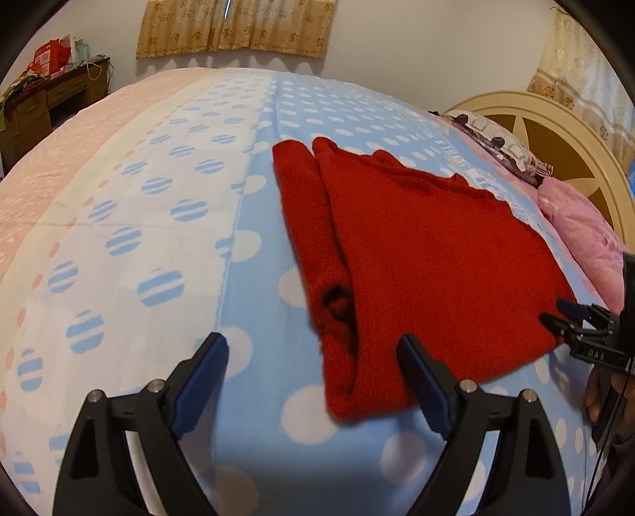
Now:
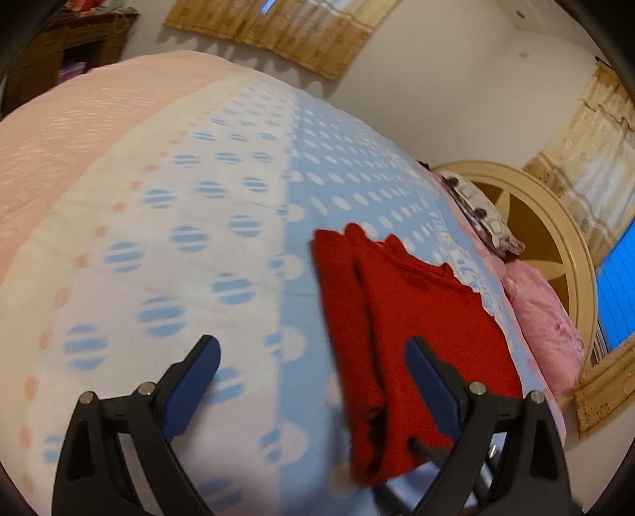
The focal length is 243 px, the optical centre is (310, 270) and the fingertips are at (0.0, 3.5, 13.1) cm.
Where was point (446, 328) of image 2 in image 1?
[462, 228]
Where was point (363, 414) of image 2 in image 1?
[326, 307]
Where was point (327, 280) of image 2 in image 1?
[285, 183]
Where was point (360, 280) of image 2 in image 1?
[327, 180]
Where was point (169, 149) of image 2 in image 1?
[144, 137]
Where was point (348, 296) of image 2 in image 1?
[313, 197]
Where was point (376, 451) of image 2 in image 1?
[353, 363]
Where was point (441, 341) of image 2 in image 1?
[457, 239]
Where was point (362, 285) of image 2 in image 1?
[328, 185]
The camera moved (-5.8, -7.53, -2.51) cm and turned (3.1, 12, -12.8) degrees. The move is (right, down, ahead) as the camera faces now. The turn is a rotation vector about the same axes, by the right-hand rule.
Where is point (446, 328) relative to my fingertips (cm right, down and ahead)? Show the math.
Same point in image 1: (462, 228)
Lens distortion: too large to triangulate
Estimated depth: about 27.3 cm
Right of the camera: about 17.6 cm
Down from the camera: about 7.5 cm
From the fingertips = (right, down, depth) - fingertips = (17.6, 7.5, 27.3) - (0.0, 3.5, 13.1) = (17.6, 4.0, 14.2) cm
Would the fingertips close on that exact spot? no
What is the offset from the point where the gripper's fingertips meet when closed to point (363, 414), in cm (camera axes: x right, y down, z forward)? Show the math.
Same point in image 1: (326, 307)
Lens distortion: too large to triangulate
Estimated depth: about 14.5 cm
Right of the camera: about 3.7 cm
Down from the camera: about 10.0 cm
From the fingertips = (right, down, depth) - fingertips = (3.7, 10.0, 14.5) - (0.0, 3.5, 13.1) = (3.7, 6.5, 1.4) cm
Would the fingertips close on that exact spot? no
